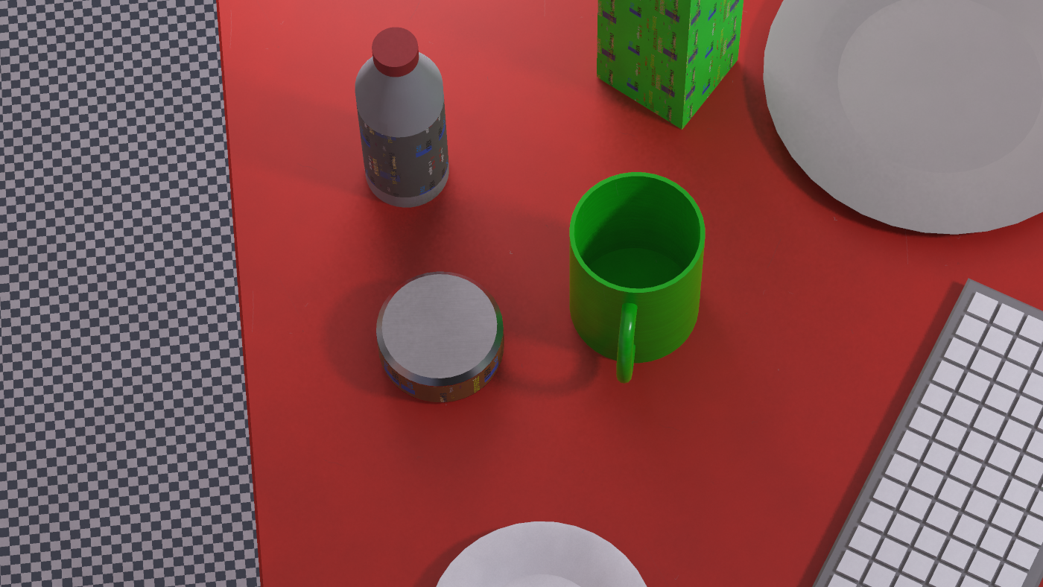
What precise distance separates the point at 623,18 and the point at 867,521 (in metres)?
0.376

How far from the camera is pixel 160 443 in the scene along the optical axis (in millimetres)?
3005

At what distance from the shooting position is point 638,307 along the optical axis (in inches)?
78.99

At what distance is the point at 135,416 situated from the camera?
3.018 metres

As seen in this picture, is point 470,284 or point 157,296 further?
point 157,296

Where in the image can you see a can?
(440, 337)

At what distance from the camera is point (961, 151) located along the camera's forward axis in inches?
84.55

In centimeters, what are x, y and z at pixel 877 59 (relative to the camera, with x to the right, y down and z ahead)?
(25.2, -16.5, 218.1)

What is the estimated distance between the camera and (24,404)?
3025 mm

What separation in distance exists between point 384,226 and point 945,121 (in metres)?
0.399

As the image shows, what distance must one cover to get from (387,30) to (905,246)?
0.394 metres

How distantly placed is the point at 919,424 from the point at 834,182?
19.0 cm

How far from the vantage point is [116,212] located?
311.7cm

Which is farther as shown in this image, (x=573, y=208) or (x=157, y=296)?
(x=157, y=296)

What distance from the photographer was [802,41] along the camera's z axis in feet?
7.151

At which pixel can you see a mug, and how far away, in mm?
(635, 252), 2117 mm

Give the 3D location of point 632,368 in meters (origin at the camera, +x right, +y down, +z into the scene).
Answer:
(0.074, 0.050, 2.052)

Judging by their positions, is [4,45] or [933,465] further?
[4,45]

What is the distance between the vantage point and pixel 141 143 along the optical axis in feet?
10.338
